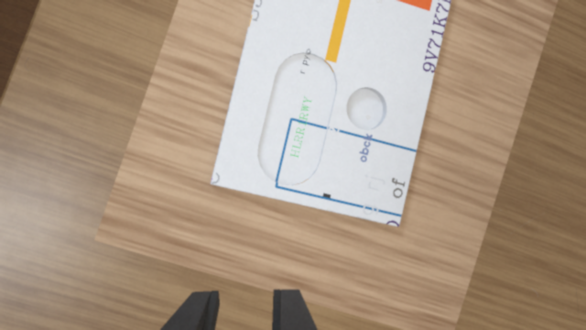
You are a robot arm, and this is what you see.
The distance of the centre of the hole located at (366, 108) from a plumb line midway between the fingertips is 0.118m.
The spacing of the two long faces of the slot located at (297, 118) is 0.042m.
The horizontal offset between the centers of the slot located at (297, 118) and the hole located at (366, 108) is 0.047m.
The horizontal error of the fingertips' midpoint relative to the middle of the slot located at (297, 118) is 0.078m.
